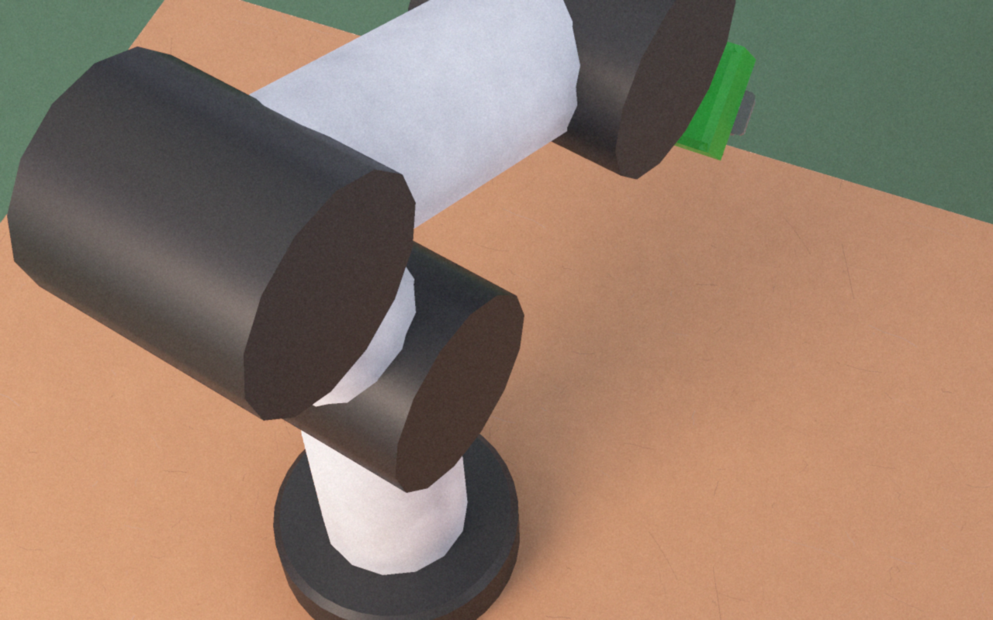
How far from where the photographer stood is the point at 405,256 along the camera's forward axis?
65.2cm

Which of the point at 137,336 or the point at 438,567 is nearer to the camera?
the point at 137,336

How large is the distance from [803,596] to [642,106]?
0.324 meters

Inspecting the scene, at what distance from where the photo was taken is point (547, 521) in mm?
955

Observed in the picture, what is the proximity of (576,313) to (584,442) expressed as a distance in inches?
3.48

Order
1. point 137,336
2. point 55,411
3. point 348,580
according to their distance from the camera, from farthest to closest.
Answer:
point 55,411 → point 348,580 → point 137,336

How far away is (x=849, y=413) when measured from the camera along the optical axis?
3.236 ft

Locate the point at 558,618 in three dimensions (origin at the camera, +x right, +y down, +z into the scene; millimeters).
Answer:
(33, 164, 922)

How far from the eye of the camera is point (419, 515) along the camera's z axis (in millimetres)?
859

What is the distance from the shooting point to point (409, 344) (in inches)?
28.74

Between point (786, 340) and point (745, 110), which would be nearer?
point (745, 110)

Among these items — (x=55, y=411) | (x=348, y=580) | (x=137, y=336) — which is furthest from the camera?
(x=55, y=411)

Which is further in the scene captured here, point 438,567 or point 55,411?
point 55,411

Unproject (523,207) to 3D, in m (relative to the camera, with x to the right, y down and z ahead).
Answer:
(0.017, -0.064, 1.080)

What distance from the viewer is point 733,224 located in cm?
106.6

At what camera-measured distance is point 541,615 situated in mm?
923

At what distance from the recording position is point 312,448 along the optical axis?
823mm

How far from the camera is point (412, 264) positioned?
2.487ft

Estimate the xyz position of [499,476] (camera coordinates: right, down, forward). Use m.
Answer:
(0.001, 0.089, 0.932)

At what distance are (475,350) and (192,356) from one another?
18.9 cm

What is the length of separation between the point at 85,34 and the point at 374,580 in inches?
51.24

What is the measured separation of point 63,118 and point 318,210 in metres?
0.102

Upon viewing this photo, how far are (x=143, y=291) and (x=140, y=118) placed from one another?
0.061 meters
